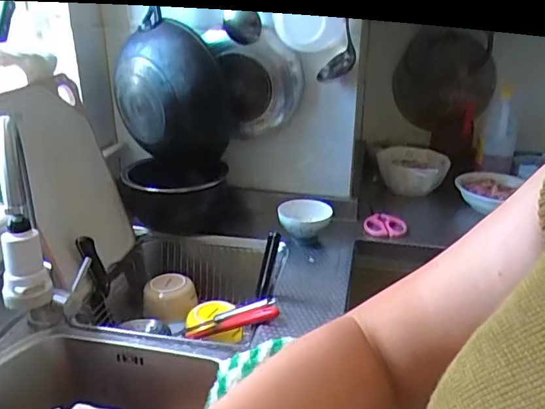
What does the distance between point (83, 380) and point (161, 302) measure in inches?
7.78

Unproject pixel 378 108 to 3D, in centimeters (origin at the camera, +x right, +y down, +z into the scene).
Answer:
(28.4, -25.8, 138.1)

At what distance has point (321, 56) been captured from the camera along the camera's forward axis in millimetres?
1053

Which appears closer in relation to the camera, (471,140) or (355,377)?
(355,377)

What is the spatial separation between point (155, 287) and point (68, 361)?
8.78 inches

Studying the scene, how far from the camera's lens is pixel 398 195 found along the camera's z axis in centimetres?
125.7

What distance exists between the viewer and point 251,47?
97.5 centimetres

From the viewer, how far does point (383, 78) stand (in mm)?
1351

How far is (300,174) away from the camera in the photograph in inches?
48.98

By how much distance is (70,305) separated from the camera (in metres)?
0.83

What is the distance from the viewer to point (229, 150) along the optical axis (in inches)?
40.38

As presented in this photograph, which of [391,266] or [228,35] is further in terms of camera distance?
[391,266]

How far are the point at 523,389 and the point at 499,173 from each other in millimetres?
1186

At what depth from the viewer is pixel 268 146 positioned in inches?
43.23

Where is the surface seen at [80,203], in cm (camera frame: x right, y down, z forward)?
(-35.5, -0.2, 95.1)

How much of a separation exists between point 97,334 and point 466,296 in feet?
2.20

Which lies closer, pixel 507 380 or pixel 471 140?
pixel 507 380

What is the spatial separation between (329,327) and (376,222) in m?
0.78

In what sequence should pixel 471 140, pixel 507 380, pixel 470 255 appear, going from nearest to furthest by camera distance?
pixel 507 380 < pixel 470 255 < pixel 471 140

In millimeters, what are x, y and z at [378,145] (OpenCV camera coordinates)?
(293, -163, 1415)

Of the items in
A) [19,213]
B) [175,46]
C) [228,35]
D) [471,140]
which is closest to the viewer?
[19,213]

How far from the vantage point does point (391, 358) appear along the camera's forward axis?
32.8cm

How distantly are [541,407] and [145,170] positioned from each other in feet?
3.40
